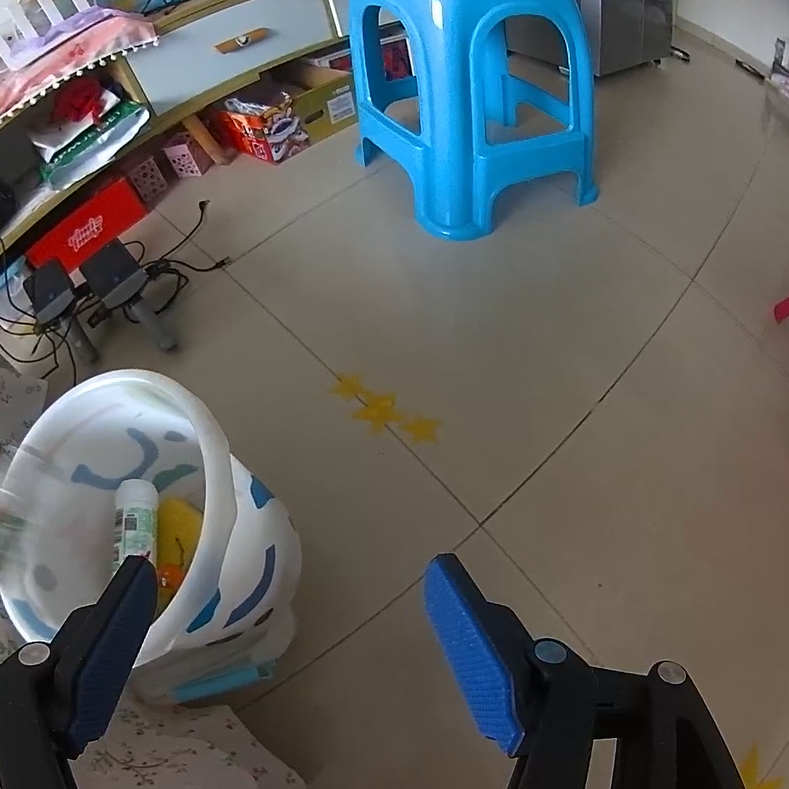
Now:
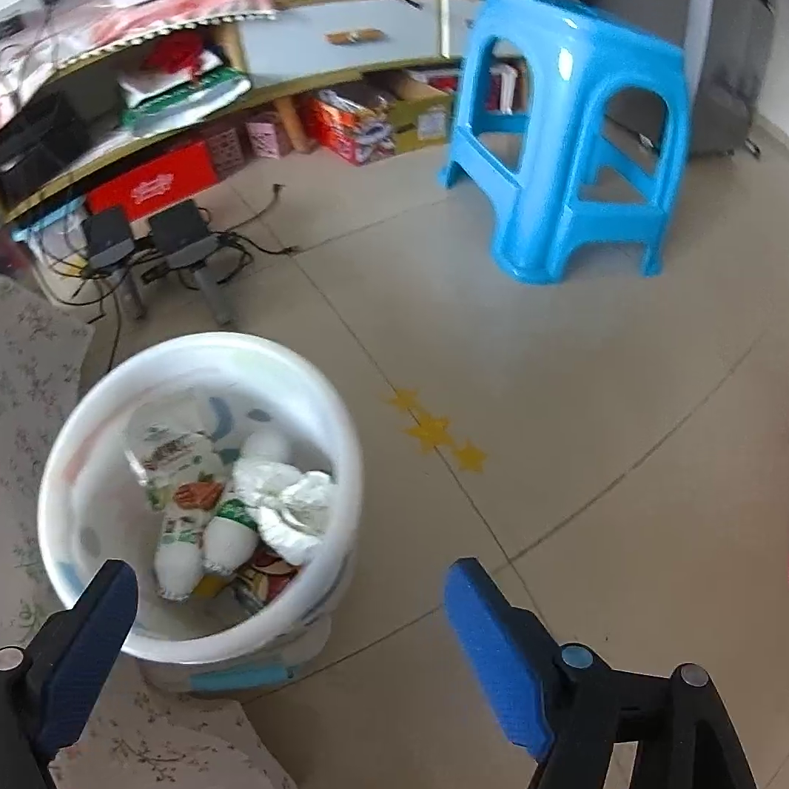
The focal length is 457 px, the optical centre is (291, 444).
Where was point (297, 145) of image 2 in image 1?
[216, 158]
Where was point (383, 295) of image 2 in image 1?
[315, 287]
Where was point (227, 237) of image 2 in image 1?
[160, 265]
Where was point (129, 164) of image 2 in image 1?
[60, 215]
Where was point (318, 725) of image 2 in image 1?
[317, 717]
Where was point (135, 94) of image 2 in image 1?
[47, 149]
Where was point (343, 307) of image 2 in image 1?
[278, 307]
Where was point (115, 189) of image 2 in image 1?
[52, 242]
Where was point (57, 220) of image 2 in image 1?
[2, 285]
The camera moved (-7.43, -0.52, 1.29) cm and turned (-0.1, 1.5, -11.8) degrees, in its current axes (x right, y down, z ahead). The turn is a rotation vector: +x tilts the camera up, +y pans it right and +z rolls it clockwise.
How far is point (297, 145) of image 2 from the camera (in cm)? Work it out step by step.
Match in image 1: (216, 158)
Lens distortion: too large to triangulate
Depth ≈ 89.9 cm
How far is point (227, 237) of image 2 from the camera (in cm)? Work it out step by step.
Match in image 1: (160, 265)
Lens distortion: too large to triangulate
Depth ≈ 78.6 cm
